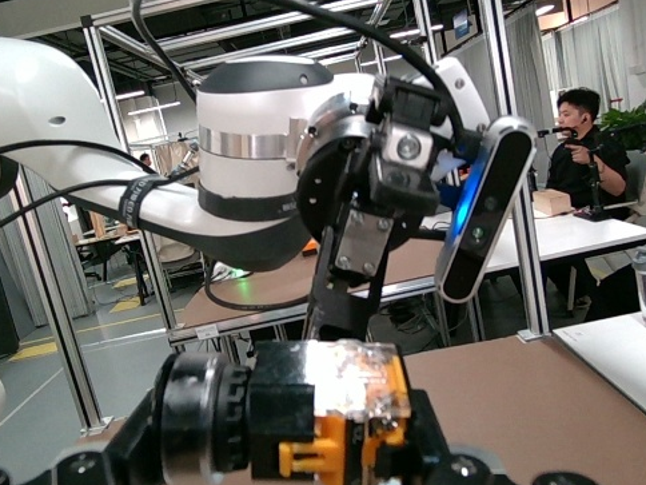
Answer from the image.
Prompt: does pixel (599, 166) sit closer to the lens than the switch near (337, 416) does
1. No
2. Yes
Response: 1. No

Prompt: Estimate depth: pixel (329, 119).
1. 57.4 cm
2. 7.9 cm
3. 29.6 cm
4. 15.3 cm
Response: 3. 29.6 cm

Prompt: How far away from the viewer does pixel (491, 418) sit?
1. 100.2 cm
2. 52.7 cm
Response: 1. 100.2 cm

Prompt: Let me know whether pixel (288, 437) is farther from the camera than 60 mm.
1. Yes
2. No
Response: 1. Yes

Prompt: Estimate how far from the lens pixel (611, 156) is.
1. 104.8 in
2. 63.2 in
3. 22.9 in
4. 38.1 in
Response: 1. 104.8 in

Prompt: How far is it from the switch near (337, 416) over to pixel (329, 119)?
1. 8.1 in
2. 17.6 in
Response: 1. 8.1 in

